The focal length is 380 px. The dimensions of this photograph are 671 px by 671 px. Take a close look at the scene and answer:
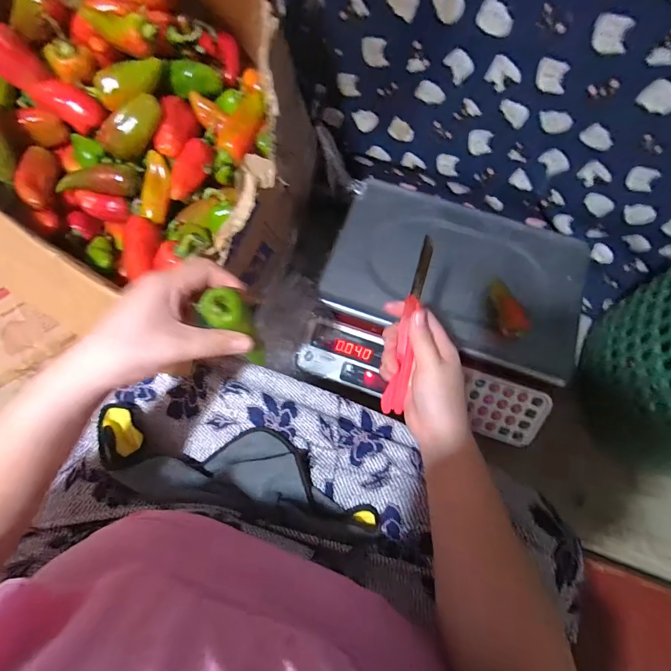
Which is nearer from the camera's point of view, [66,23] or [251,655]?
[251,655]

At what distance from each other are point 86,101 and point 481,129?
46.1 centimetres

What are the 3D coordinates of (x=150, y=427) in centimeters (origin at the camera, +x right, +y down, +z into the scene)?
(-23.3, 11.8, 44.7)

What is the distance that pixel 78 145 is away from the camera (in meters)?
0.409

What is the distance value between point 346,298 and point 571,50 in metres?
0.350

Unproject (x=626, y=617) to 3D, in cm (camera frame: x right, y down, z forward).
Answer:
(38.1, 37.6, 49.9)

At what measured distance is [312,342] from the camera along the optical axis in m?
0.529

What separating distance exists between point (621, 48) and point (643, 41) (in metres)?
0.016

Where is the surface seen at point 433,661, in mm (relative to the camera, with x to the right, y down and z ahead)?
(81, 275, 300)

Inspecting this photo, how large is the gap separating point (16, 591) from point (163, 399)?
0.963ft

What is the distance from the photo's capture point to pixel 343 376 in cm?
53.7

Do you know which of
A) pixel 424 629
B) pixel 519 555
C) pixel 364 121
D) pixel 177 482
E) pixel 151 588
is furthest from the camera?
pixel 364 121

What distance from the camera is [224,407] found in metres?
0.455

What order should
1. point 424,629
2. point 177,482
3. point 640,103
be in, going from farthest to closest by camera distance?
point 640,103 > point 177,482 > point 424,629

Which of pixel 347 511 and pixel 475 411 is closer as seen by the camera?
pixel 347 511

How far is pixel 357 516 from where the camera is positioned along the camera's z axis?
1.283 ft

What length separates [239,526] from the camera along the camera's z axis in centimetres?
36.2

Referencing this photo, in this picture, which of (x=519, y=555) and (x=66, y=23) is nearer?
(x=519, y=555)

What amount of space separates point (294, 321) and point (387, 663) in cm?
39.0

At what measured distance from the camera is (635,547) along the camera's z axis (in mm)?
529

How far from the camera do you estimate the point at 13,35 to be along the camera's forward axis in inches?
15.07

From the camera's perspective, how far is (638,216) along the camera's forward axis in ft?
1.867

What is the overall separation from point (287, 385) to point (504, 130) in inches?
16.58
